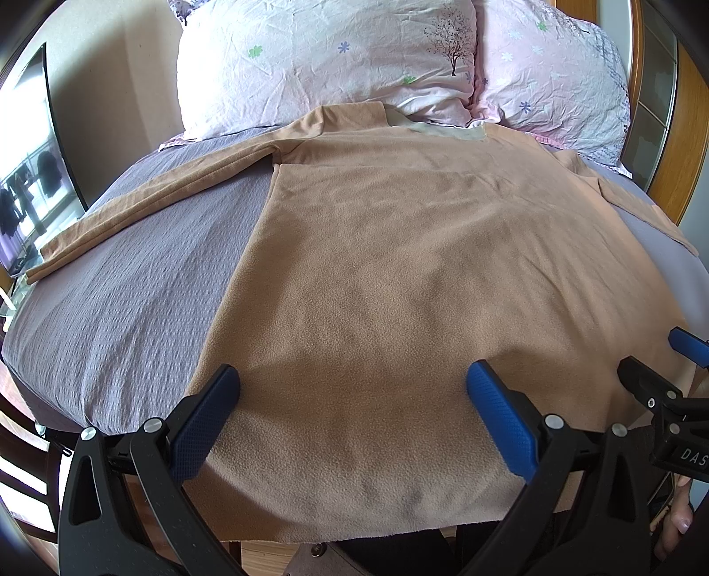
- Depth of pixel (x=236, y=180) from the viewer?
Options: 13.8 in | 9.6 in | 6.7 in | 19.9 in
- 9.6 in
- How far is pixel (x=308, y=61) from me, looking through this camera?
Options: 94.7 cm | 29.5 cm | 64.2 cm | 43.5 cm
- 29.5 cm
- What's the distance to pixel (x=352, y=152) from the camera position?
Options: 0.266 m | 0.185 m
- 0.266 m
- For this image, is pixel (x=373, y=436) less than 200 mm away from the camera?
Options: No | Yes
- Yes
